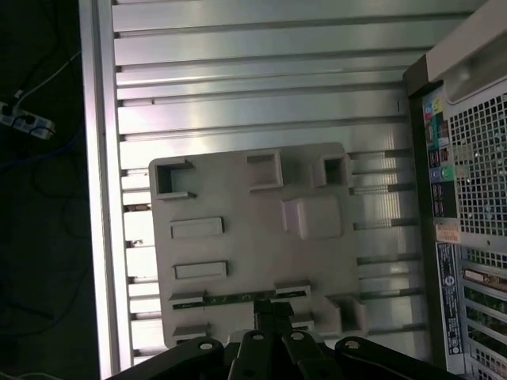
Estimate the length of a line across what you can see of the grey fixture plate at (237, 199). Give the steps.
Real span ~ 21.9 cm
Edges: (156, 256), (356, 237)
Span in the image = sqrt((356 - 156)**2 + (256 - 237)**2) = 201 px
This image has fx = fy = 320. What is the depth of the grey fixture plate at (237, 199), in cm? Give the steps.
Distance from the camera = focal length * real span / span in the image = 320 * 21.9 / 201 = 34.9 cm
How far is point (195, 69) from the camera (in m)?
0.356
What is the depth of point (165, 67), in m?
0.356
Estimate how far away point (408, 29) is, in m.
0.362
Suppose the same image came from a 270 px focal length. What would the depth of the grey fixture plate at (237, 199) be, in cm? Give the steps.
Distance from the camera = focal length * real span / span in the image = 270 * 21.9 / 201 = 29.4 cm
